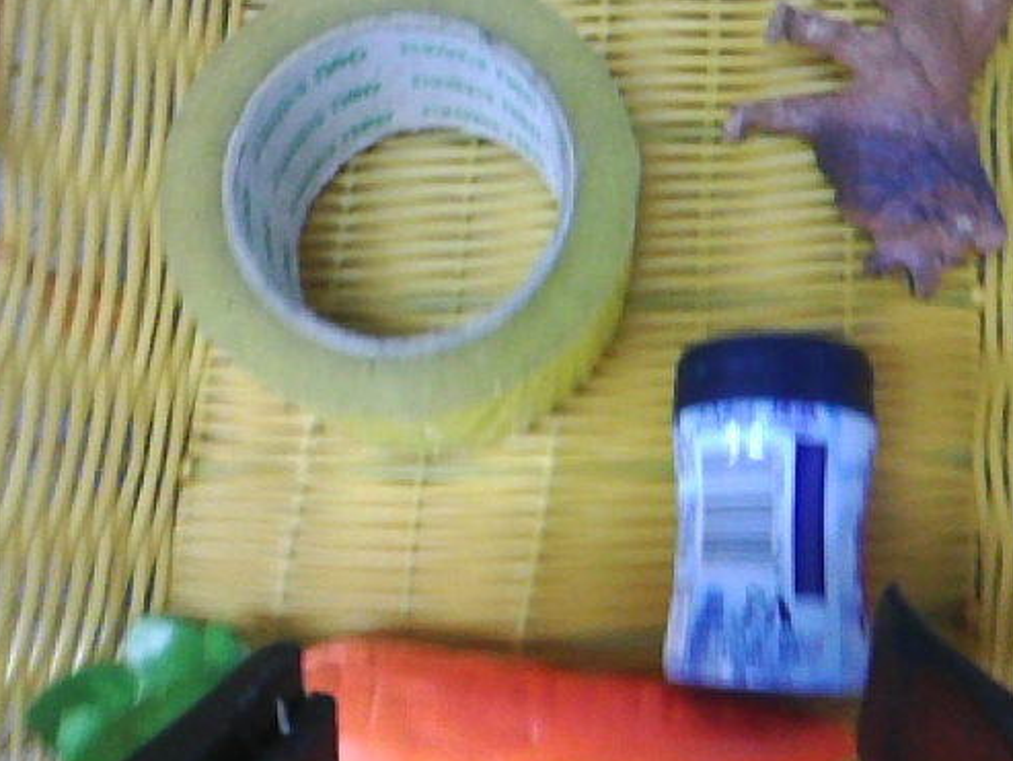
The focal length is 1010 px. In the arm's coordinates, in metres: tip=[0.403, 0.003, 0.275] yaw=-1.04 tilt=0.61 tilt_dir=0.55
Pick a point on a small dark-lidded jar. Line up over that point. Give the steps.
Small dark-lidded jar: at (769, 519)
Spot straight below the gripper: (604, 699)
Offset right in the picture: about 0.038 m
Offset up in the picture: about 0.038 m
Picture right, in the arm's axes = (cos(yaw), sin(yaw)) = (cos(-1.04), sin(-1.04)) = (0.506, -0.862)
Picture up, in the arm's axes = (-sin(yaw), cos(yaw)) = (0.862, 0.506)
Move = offset right * picture right + offset up * picture up = 0.038 * (0.506, -0.862) + 0.038 * (0.862, 0.506) = (0.052, -0.014) m
Target = tip + move = (0.403, 0.003) + (0.052, -0.014) = (0.455, -0.011) m
Distance to move = sqrt(0.052^2 + (-0.014)^2) = 0.054 m
Already lined up (within 0.02 m)? 0.054 >= 0.02, so no
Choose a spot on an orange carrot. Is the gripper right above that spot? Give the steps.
Orange carrot: at (561, 735)
Spot straight below the gripper: (604, 699)
Offset right in the picture: about -0.010 m
Offset up in the picture: about -0.008 m
Picture right, in the arm's axes = (cos(yaw), sin(yaw)) = (cos(-1.04), sin(-1.04)) = (0.506, -0.862)
Picture up, in the arm's axes = (-sin(yaw), cos(yaw)) = (0.862, 0.506)
Move = offset right * picture right + offset up * picture up = -0.010 * (0.506, -0.862) + (-0.008) * (0.862, 0.506) = (-0.012, 0.005) m
Target = tip + move = (0.403, 0.003) + (-0.012, 0.005) = (0.391, 0.008) m
Distance to move = sqrt((-0.012)^2 + 0.005^2) = 0.013 m
Lined up (within 0.02 m)? 0.013 < 0.02, so yes
